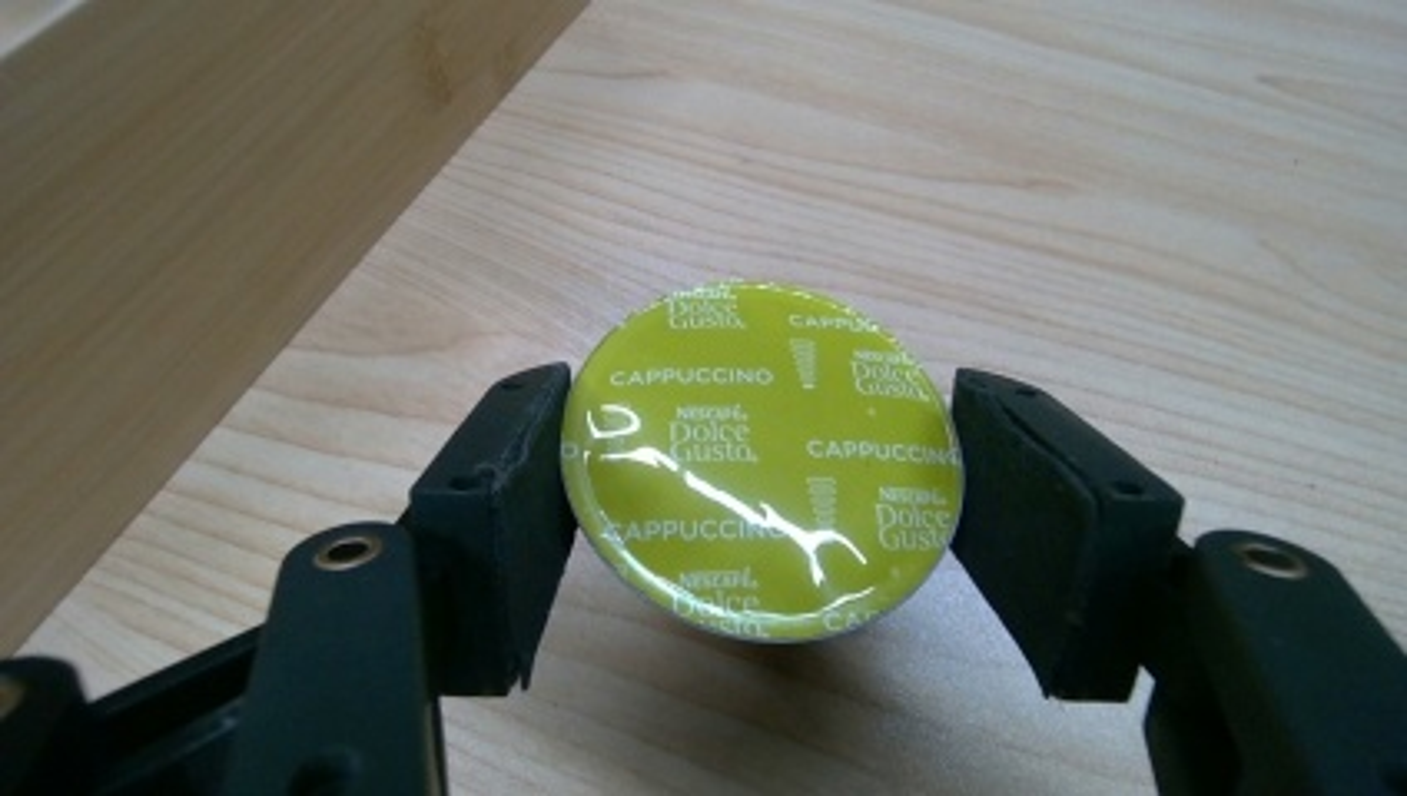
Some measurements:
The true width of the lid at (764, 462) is 4 cm.
